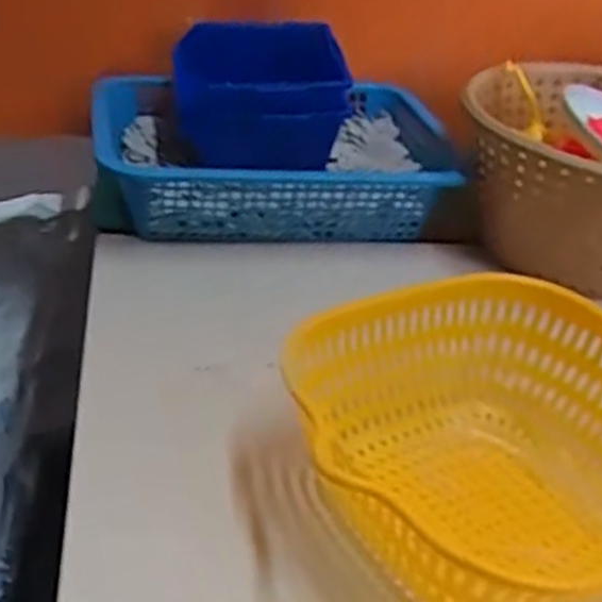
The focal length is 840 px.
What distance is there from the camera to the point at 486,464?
0.469 meters

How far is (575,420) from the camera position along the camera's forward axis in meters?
0.476

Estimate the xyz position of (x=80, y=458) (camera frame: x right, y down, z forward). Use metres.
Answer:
(-0.116, 0.083, 0.435)

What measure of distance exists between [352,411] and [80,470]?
15.4 cm

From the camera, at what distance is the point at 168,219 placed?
0.632 meters

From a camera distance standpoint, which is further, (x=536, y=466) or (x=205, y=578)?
(x=536, y=466)

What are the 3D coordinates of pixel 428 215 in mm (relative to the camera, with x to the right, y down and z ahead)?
(99, -66, 675)

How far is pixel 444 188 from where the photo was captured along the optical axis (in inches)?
25.86

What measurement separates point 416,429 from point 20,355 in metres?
0.530

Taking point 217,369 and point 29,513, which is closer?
point 217,369

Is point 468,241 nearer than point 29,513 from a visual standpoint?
Yes

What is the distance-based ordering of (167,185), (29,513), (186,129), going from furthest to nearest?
(29,513)
(186,129)
(167,185)

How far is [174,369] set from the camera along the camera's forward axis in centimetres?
50.3

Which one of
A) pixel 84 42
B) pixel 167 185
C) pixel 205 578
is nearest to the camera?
pixel 205 578

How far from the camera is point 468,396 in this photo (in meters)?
0.504

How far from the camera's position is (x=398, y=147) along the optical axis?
2.481 feet

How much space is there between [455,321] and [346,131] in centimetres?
32.7

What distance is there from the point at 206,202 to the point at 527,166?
0.748ft

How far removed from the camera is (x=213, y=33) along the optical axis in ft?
2.363

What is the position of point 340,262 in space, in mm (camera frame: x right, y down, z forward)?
(31, -30, 668)

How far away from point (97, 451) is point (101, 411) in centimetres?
3.1

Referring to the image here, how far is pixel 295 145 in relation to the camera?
69.0 centimetres

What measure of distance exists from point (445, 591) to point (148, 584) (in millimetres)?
146
